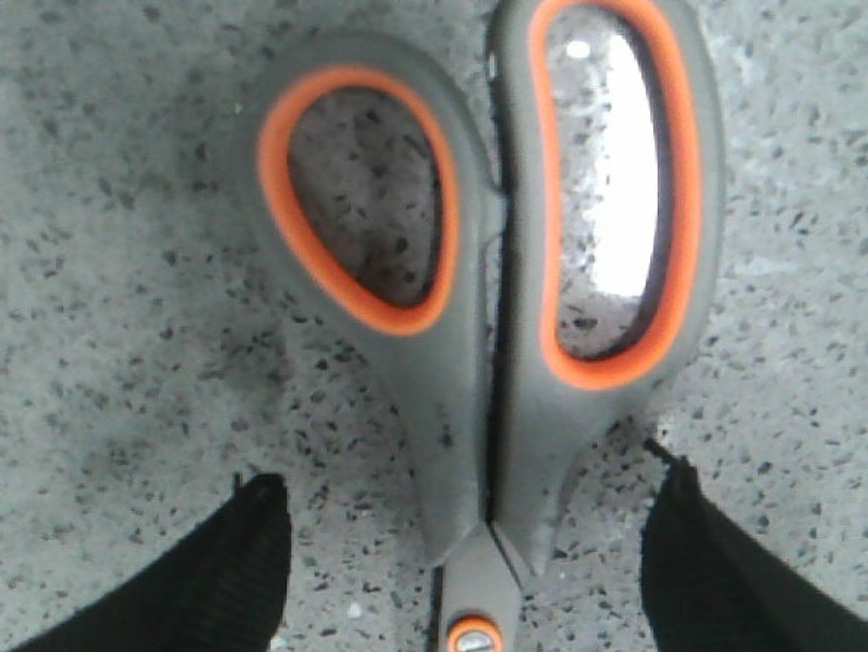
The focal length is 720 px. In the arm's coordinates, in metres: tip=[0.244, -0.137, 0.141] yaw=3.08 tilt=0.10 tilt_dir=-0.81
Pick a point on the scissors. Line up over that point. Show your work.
Scissors: at (495, 442)
Going straight down, the gripper lands at: (473, 490)
Gap right in the image ~ 0.003 m
Gap up in the image ~ 0.008 m
Image right, in the arm's axes = (cos(yaw), sin(yaw)) = (cos(3.08), sin(3.08)) = (-0.998, 0.062)
Image up, in the arm's axes = (-sin(yaw), cos(yaw)) = (-0.062, -0.998)
Move = gap right * image right + gap up * image up = 0.003 * (-0.998, 0.062) + 0.008 * (-0.062, -0.998) = (-0.003, -0.008) m
Goal = tip + move = (0.244, -0.137) + (-0.003, -0.008) = (0.241, -0.145) m
Distance to move = sqrt((-0.003)**2 + (-0.008)**2) = 0.009 m
Lined up before the move (within 0.02 m)? 0.009 < 0.02, so yes
